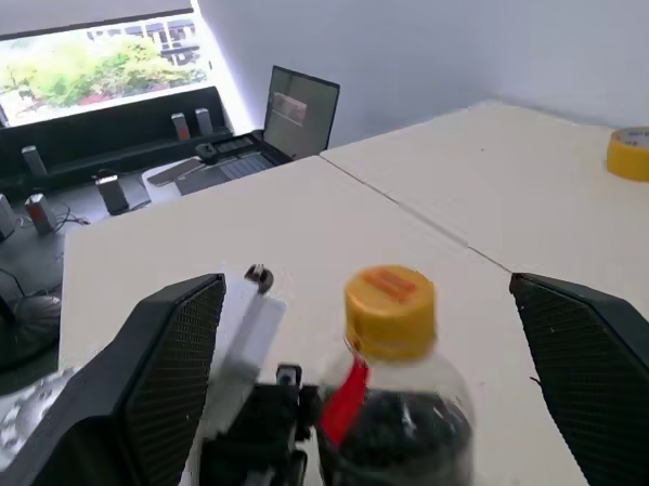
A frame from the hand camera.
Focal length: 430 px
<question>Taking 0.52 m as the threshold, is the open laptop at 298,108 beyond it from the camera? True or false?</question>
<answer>True.</answer>
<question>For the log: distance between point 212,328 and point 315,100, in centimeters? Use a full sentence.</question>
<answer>Point 212,328 and point 315,100 are 89.7 cm apart.</answer>
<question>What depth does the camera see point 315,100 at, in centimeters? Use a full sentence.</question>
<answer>The z-distance from the camera to point 315,100 is 92.7 cm.</answer>
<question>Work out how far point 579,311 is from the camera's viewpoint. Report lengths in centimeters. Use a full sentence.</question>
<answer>From the viewpoint of this photo, point 579,311 is 7.7 cm away.</answer>
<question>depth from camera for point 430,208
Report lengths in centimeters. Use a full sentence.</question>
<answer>The distance from the camera to point 430,208 is 50.7 cm.</answer>
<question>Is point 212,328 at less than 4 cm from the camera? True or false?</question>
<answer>False.</answer>
